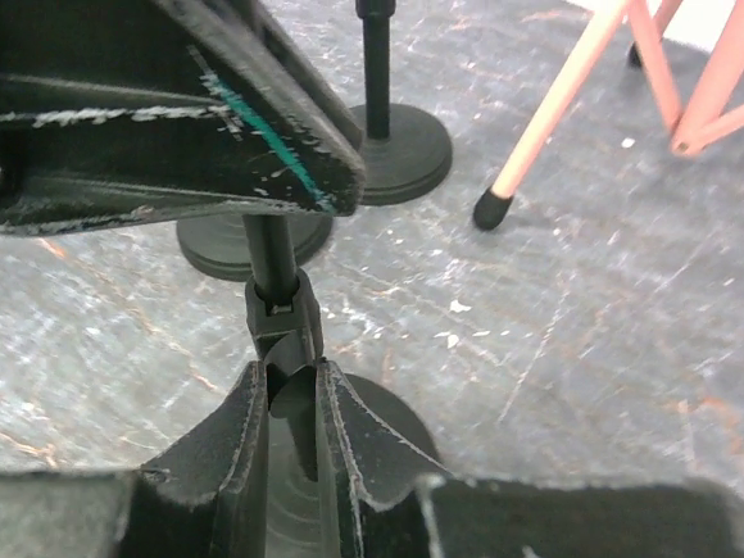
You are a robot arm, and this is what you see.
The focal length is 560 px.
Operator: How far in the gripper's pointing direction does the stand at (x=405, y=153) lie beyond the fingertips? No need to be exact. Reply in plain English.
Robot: Approx. 25cm.
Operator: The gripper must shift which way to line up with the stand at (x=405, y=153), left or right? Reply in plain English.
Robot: From what I can see, right.
